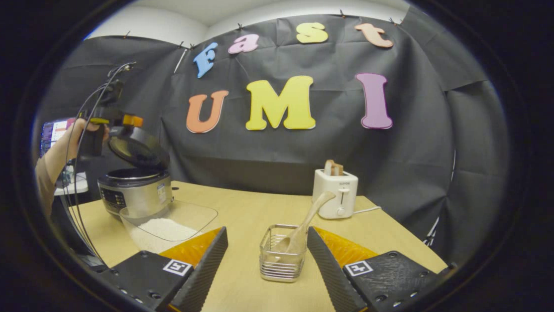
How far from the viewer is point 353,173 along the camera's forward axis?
2.357 feet

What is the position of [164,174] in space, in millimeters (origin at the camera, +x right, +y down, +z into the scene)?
(-379, 61, 458)

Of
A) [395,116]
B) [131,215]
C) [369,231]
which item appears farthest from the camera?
[395,116]

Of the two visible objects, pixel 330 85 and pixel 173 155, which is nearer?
pixel 330 85

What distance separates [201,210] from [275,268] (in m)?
0.445

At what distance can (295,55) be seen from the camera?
783 millimetres

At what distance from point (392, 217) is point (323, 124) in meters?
0.639

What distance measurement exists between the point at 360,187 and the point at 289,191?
1.183 feet

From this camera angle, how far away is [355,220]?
484mm

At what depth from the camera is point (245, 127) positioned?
0.860 m

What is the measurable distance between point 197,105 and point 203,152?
1.224 feet

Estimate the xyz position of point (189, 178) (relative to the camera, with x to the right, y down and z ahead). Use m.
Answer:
(-0.587, 0.162, 0.989)

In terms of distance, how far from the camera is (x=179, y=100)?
3.258 ft

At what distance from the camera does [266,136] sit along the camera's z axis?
2.690ft

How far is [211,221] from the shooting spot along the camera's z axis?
47.0 centimetres

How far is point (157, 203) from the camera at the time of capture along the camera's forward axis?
386mm

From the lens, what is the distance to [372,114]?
2.128 ft

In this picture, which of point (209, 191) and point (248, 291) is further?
point (209, 191)

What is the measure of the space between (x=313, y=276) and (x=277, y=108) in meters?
0.787

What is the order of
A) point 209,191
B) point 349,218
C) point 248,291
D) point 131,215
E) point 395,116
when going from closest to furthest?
point 248,291 < point 131,215 < point 349,218 < point 395,116 < point 209,191

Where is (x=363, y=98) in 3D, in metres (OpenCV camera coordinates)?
(0.406, -0.314, 0.655)

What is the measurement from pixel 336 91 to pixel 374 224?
66.3 cm

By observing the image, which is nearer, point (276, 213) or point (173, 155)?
point (276, 213)
